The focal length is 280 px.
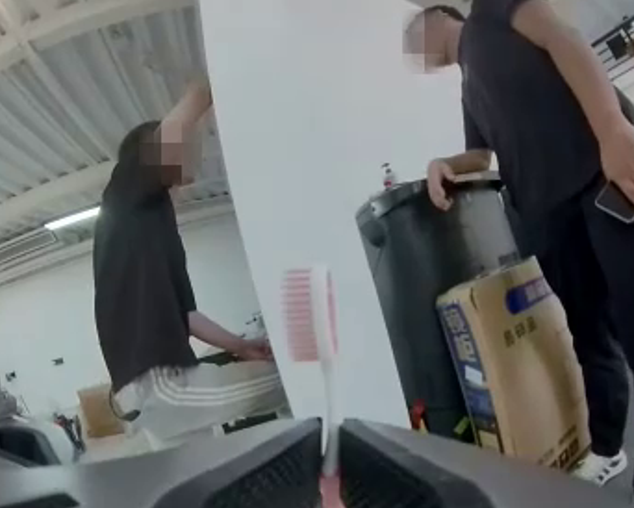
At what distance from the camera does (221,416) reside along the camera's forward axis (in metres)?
0.735

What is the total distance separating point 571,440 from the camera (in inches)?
21.48

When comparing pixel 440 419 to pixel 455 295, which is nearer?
pixel 455 295

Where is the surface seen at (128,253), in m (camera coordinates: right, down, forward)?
(-0.529, -0.010, 0.714)

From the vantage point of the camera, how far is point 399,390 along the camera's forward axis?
560 mm

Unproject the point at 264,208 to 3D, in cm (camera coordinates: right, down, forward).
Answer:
(-10.6, -9.1, 55.5)

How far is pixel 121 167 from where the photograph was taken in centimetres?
77.9

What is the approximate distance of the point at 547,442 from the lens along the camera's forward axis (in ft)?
1.770

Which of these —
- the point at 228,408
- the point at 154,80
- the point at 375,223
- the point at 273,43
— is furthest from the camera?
the point at 154,80

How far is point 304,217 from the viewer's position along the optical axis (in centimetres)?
57.1

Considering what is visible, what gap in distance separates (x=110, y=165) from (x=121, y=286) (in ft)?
8.708

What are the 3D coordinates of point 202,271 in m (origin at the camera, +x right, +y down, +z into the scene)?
(-1.601, 0.231, 3.794)

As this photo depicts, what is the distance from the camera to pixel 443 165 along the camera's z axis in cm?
73.9

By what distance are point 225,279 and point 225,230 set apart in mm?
697

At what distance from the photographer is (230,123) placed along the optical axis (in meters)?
0.568

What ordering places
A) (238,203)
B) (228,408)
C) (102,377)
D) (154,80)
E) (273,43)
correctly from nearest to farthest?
(238,203) < (273,43) < (228,408) < (154,80) < (102,377)

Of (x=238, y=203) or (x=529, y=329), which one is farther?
(x=529, y=329)

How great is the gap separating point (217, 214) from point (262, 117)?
144.25 inches

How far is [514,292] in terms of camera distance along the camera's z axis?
64.8 cm

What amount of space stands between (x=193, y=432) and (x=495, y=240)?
120.0 centimetres

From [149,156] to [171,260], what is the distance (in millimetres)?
324

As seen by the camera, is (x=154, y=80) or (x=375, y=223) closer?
(x=375, y=223)

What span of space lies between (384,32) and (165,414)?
243.9cm
